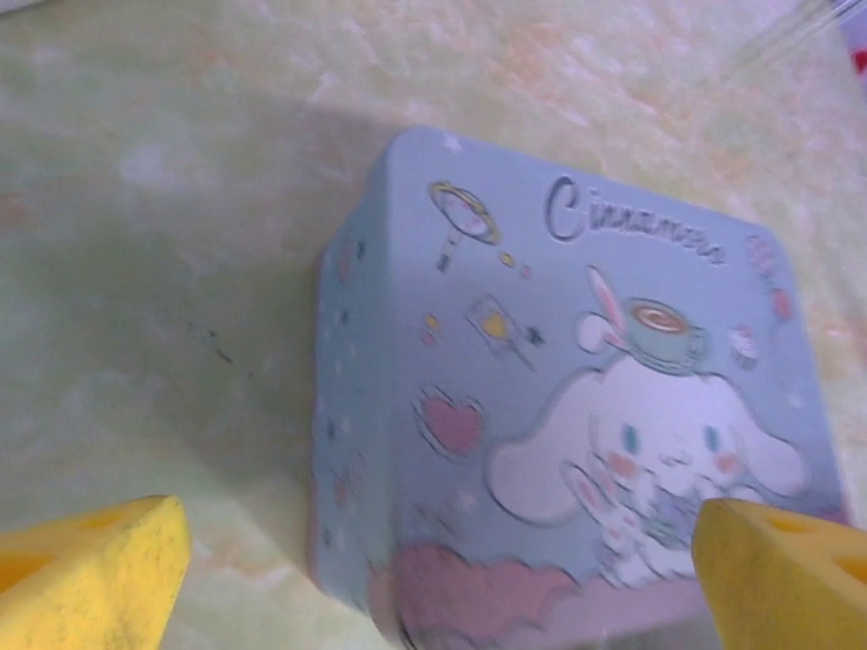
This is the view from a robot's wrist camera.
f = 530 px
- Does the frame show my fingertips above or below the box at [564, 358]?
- Below
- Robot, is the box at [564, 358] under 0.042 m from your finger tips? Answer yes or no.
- No
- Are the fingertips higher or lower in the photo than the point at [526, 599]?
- Higher
